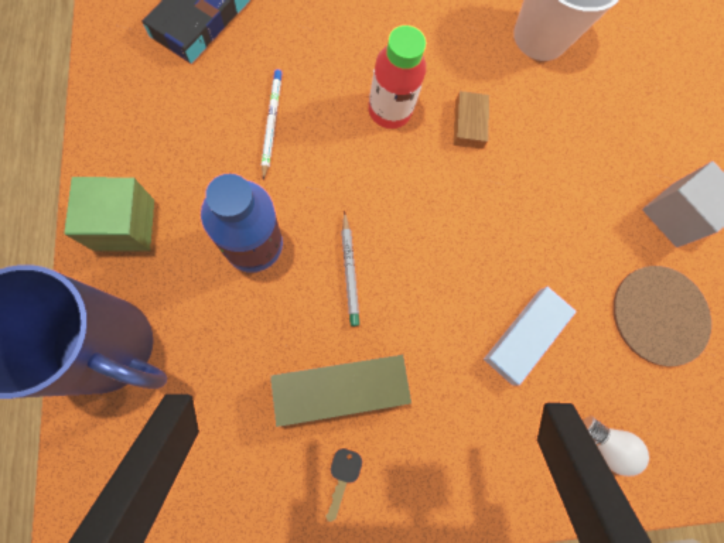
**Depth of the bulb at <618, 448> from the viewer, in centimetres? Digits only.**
36.9

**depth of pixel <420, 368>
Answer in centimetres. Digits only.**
39.9

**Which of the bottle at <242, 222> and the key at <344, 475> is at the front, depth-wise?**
bottle

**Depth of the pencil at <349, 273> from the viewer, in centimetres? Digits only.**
40.5

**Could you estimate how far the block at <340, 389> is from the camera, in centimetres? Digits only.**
36.2

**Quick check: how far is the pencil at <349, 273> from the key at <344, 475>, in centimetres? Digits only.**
16.6

